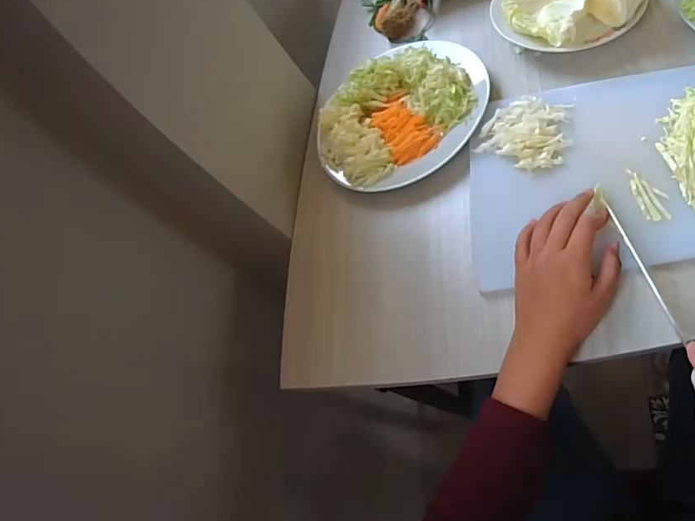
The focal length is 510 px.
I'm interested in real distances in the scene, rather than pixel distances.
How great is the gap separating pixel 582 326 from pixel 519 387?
73mm

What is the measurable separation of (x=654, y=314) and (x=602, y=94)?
9.91 inches

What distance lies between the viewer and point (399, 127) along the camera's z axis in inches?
22.79

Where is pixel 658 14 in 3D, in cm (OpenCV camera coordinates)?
(36.2, -30.7, 48.8)

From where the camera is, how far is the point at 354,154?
1.928ft

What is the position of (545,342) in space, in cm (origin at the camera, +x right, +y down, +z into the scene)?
(15.7, 6.9, 39.0)

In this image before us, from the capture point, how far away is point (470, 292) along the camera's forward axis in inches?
18.97

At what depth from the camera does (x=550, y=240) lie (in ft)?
1.34

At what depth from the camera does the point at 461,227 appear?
512mm

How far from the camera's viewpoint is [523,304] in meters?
0.42

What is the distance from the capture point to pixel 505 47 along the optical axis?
0.59 metres

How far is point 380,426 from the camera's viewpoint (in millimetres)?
966

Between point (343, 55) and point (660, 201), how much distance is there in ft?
1.76

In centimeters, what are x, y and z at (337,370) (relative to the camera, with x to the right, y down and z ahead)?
(-1.5, 11.4, 53.2)

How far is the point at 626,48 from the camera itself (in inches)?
19.62
